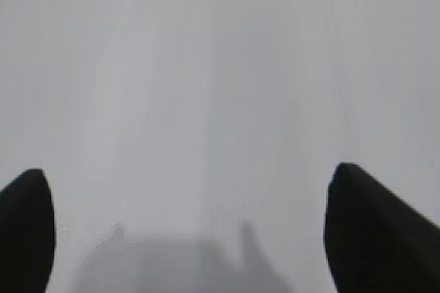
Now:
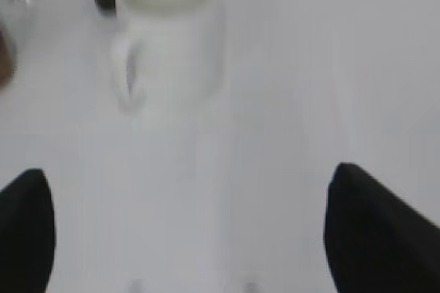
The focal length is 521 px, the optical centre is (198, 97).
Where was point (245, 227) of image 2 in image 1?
[235, 75]
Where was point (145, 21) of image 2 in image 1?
out of view
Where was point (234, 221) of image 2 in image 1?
[224, 69]
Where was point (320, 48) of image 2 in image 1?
out of view
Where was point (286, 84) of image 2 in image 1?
out of view
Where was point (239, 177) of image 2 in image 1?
[229, 30]
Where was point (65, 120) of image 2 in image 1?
out of view
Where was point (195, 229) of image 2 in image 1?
[185, 77]
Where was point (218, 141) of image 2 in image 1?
out of view
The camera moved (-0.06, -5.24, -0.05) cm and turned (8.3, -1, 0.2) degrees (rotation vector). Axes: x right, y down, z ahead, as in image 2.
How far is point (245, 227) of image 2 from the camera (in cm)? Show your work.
Match in image 1: (235, 75)
Lens distortion: small
Without the rotation = (235, 75) rotated by (-8.3, 1, -0.2) degrees = (244, 151)
Shift in y = 151 - 227 = -76 px
Pixels from centre = 151 - 97 = 54 px
Depth = (focal length * move down - pixels from centre * move ahead) / shift = (521 * (-5.24) - 54 * (-0.05)) / (-76) = (-2730.04 - (-2.7)) / (-76) = -2727.34 / (-76) = 35.9 cm
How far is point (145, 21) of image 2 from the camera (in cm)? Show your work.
Match in image 1: out of view, so can't triangulate
Depth by eye: about 37.6 cm
